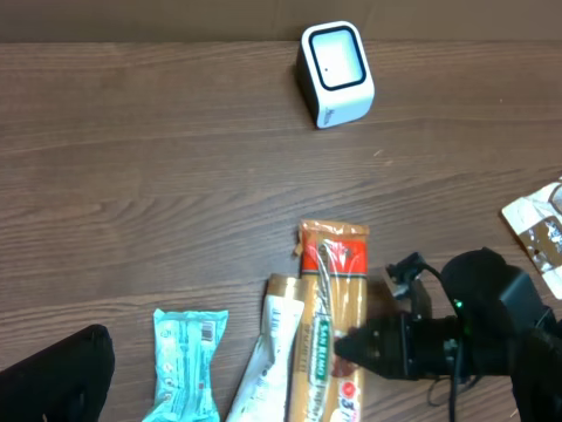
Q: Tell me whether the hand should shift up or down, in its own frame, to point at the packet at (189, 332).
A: down
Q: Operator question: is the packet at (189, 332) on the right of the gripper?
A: No.
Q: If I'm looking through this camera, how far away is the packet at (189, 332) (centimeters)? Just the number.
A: 43.9
